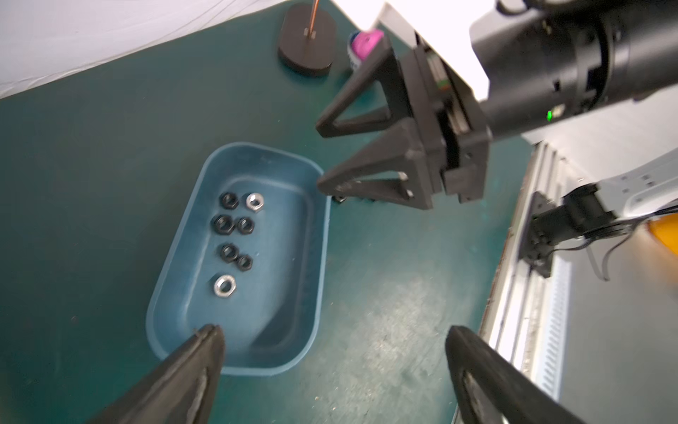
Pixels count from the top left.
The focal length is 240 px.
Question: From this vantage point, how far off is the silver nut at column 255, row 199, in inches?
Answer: 14

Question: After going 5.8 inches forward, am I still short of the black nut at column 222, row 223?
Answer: Yep.

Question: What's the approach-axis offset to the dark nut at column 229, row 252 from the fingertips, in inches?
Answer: 8

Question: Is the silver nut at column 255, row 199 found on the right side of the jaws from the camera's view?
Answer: Nope.

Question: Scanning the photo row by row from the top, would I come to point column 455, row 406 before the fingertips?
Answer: Nope.

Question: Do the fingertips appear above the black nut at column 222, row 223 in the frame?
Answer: Nope.

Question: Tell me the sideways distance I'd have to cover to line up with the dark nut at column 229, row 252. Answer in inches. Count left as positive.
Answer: 5

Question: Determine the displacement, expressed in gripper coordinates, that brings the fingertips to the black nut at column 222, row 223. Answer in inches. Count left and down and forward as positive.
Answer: 6, 3, 9

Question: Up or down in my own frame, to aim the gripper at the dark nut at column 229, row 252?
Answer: down

